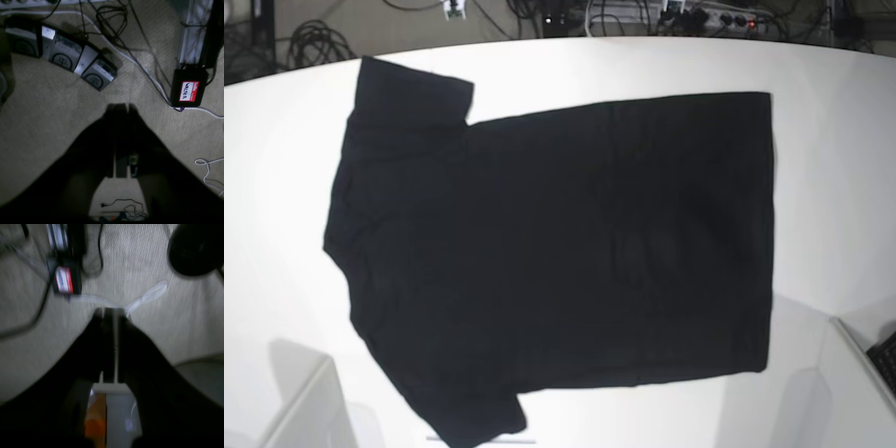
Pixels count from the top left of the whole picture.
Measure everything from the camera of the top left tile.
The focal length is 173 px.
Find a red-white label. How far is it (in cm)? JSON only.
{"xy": [188, 89], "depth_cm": 57.5}
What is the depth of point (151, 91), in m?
0.696
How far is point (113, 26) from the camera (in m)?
0.548
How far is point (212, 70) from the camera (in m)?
0.639
